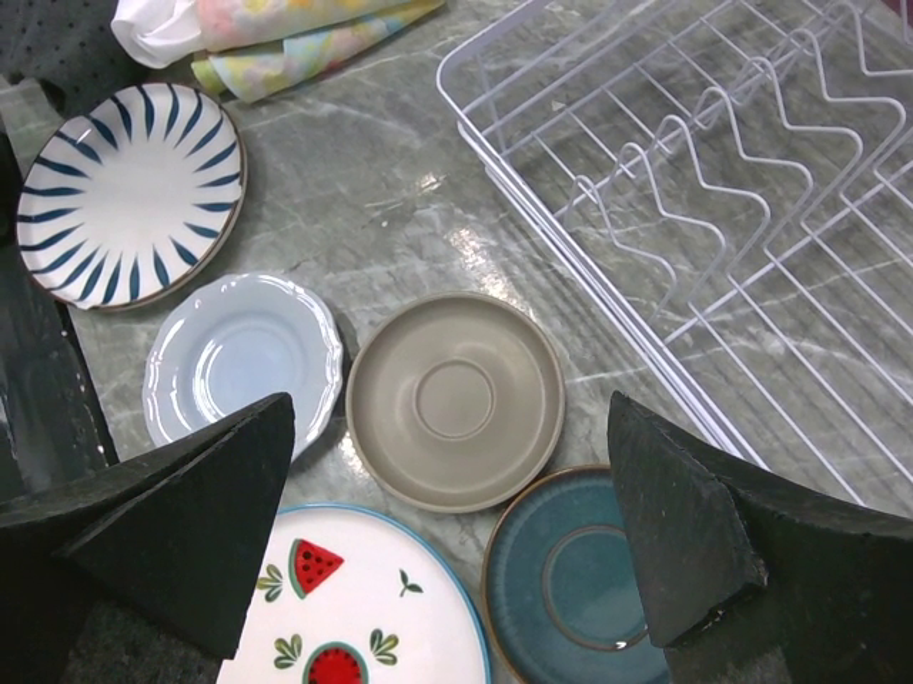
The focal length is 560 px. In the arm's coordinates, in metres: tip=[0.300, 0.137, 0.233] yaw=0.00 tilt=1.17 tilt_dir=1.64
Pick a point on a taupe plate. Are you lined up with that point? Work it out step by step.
Taupe plate: at (454, 395)
Where the gripper would land, going straight down: (512, 463)
Gap right in the picture: about -0.039 m
Gap up in the picture: about 0.044 m
Picture right, in the arm's axes = (cos(yaw), sin(yaw)) = (cos(0.00), sin(0.00)) = (1.000, 0.000)
Picture up, in the arm's axes = (-sin(yaw), cos(yaw)) = (0.000, 1.000)
Move = gap right * picture right + gap up * picture up = -0.039 * (1.000, 0.000) + 0.044 * (0.000, 1.000) = (-0.039, 0.044) m
Target = tip + move = (0.300, 0.137) + (-0.039, 0.044) = (0.261, 0.181) m
Length of the move = sqrt((-0.039)^2 + 0.044^2) = 0.059 m
Lined up (within 0.02 m)? 0.059 >= 0.02, so no
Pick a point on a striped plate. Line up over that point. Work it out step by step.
Striped plate: at (134, 188)
Where the gripper would land, going straight down: (512, 463)
Gap right in the picture: about -0.308 m
Gap up in the picture: about 0.221 m
Picture right, in the arm's axes = (cos(yaw), sin(yaw)) = (cos(0.00), sin(0.00)) = (1.000, 0.000)
Picture up, in the arm's axes = (-sin(yaw), cos(yaw)) = (0.000, 1.000)
Move = gap right * picture right + gap up * picture up = -0.308 * (1.000, 0.000) + 0.221 * (0.000, 1.000) = (-0.308, 0.221) m
Target = tip + move = (0.300, 0.137) + (-0.308, 0.221) = (-0.008, 0.358) m
Length of the move = sqrt((-0.308)^2 + 0.221^2) = 0.379 m
Lined up before the move (within 0.02 m)? 0.379 >= 0.02, so no
